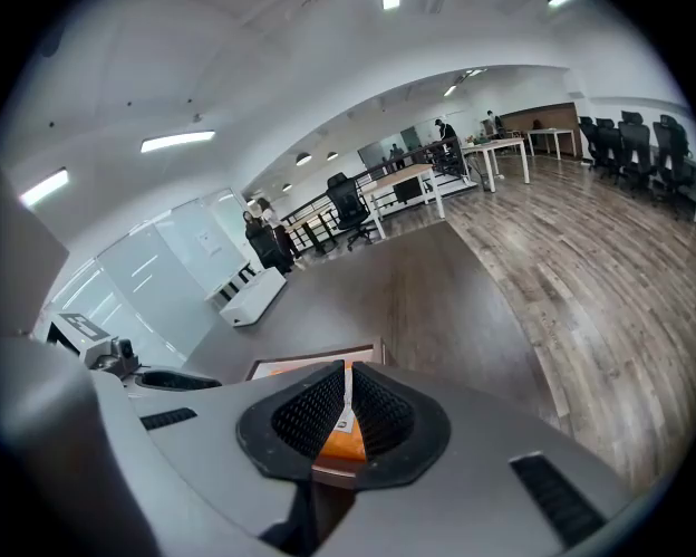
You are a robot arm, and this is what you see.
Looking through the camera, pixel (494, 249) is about 121.0 cm away.
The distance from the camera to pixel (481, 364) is 15.8 cm.
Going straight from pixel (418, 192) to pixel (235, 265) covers 422.1 cm.
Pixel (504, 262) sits 105.7 cm from the camera.
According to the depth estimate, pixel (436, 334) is 22.5 cm from the camera.
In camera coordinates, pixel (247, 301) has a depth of 53.9 cm.
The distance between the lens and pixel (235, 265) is 303.4 cm.
